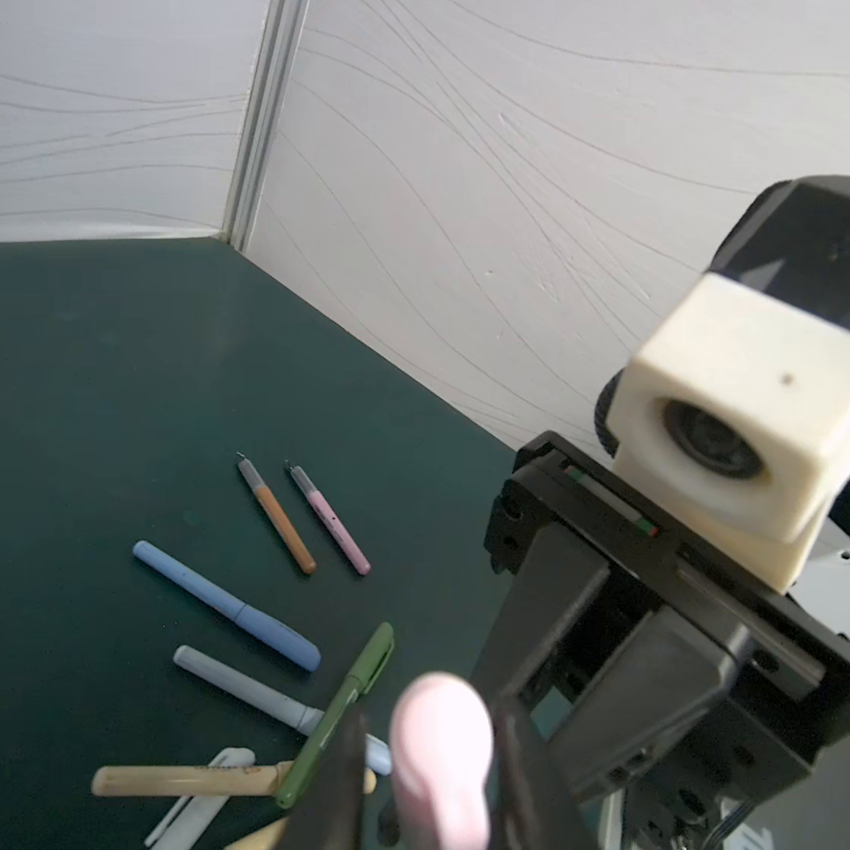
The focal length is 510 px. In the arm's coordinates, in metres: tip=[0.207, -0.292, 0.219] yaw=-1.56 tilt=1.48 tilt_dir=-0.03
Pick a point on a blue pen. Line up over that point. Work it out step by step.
Blue pen: pixel (252, 618)
Where the gripper would land: (423, 736)
Offset right in the image ~ -0.025 m
Offset up in the image ~ 0.166 m
Image right, in the arm's axes = (cos(yaw), sin(yaw)) = (cos(-1.56), sin(-1.56)) = (0.011, -1.000)
Image up, in the arm's axes = (-sin(yaw), cos(yaw)) = (1.000, 0.011)
Move = offset right * image right + offset up * image up = -0.025 * (0.011, -1.000) + 0.166 * (1.000, 0.011) = (0.166, 0.027) m
New position = tip + move = (0.207, -0.292) + (0.166, 0.027) = (0.373, -0.265) m
Length of the move = sqrt(0.166**2 + 0.027**2) = 0.168 m
Lined up to begin with (within 0.02 m)? 0.168 >= 0.02, so no
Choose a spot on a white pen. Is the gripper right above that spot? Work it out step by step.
White pen: pixel (191, 660)
Where the gripper would land: (423, 736)
Offset right in the image ~ -0.050 m
Offset up in the image ~ 0.134 m
Image right, in the arm's axes = (cos(yaw), sin(yaw)) = (cos(-1.56), sin(-1.56)) = (0.011, -1.000)
Image up, in the arm's axes = (-sin(yaw), cos(yaw)) = (1.000, 0.011)
Move = offset right * image right + offset up * image up = -0.050 * (0.011, -1.000) + 0.134 * (1.000, 0.011) = (0.133, 0.051) m
New position = tip + move = (0.207, -0.292) + (0.133, 0.051) = (0.340, -0.241) m
Length of the move = sqrt(0.133**2 + 0.051**2) = 0.142 m
Lined up (within 0.02 m)? 0.142 >= 0.02, so no
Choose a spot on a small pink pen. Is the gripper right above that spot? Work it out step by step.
Small pink pen: pixel (298, 475)
Where the gripper would land: (423, 736)
Offset right in the image ~ -0.025 m
Offset up in the image ~ 0.311 m
Image right, in the arm's axes = (cos(yaw), sin(yaw)) = (cos(-1.56), sin(-1.56)) = (0.011, -1.000)
Image up, in the arm's axes = (-sin(yaw), cos(yaw)) = (1.000, 0.011)
Move = offset right * image right + offset up * image up = -0.025 * (0.011, -1.000) + 0.311 * (1.000, 0.011) = (0.311, 0.028) m
New position = tip + move = (0.207, -0.292) + (0.311, 0.028) = (0.518, -0.264) m
Length of the move = sqrt(0.311**2 + 0.028**2) = 0.312 m
Lined up (within 0.02 m)? 0.312 >= 0.02, so no
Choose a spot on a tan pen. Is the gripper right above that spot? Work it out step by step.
Tan pen: pixel (247, 469)
Where the gripper would land: (423, 736)
Offset right in the image ~ -0.065 m
Offset up in the image ~ 0.297 m
Image right, in the arm's axes = (cos(yaw), sin(yaw)) = (cos(-1.56), sin(-1.56)) = (0.011, -1.000)
Image up, in the arm's axes = (-sin(yaw), cos(yaw)) = (1.000, 0.011)
Move = offset right * image right + offset up * image up = -0.065 * (0.011, -1.000) + 0.297 * (1.000, 0.011) = (0.296, 0.068) m
New position = tip + move = (0.207, -0.292) + (0.296, 0.068) = (0.503, -0.224) m
Length of the move = sqrt(0.296**2 + 0.068**2) = 0.304 m
Lined up (within 0.02 m)? 0.304 >= 0.02, so no
